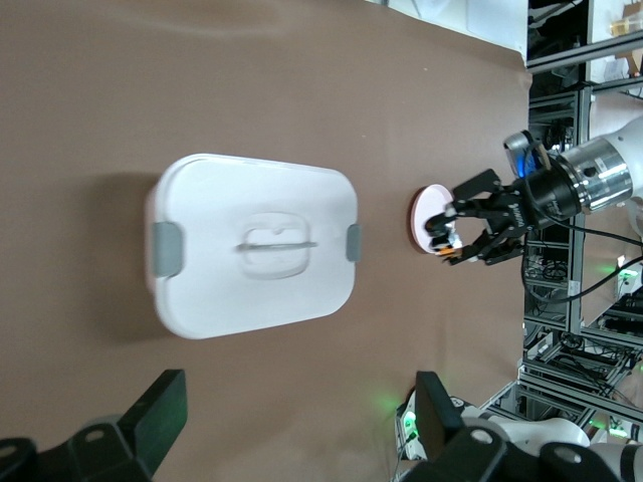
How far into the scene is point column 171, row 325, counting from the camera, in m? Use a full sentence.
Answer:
Relative to the camera, point column 171, row 325 sits at a depth of 0.481m.
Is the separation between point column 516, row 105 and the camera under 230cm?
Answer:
Yes
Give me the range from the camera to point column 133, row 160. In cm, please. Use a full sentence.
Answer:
The camera sees point column 133, row 160 at a depth of 57.2cm.
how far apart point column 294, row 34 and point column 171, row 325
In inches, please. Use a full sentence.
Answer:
The estimated distance from point column 171, row 325 to point column 294, row 34 is 22.7in.
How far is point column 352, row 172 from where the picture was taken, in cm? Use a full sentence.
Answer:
From the viewpoint of this photo, point column 352, row 172 is 85.9cm away.
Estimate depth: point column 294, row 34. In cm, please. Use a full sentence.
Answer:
Looking through the camera, point column 294, row 34 is about 73.4cm away.
